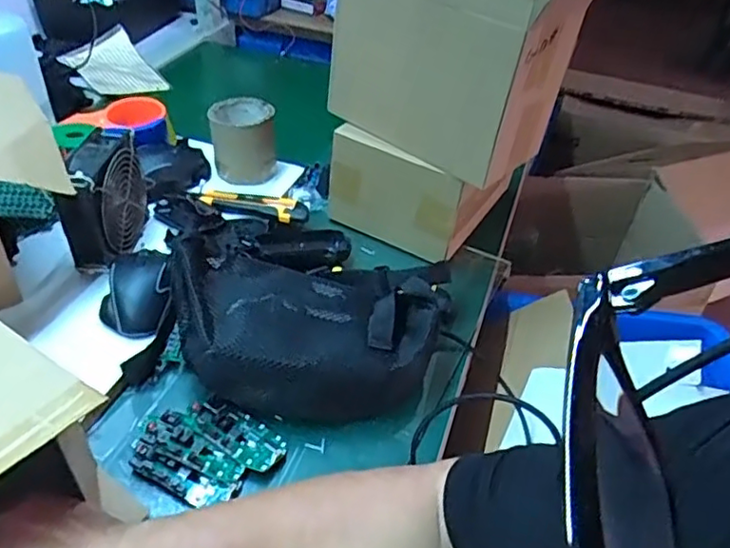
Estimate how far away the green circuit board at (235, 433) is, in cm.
53.1
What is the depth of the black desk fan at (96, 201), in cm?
66.8
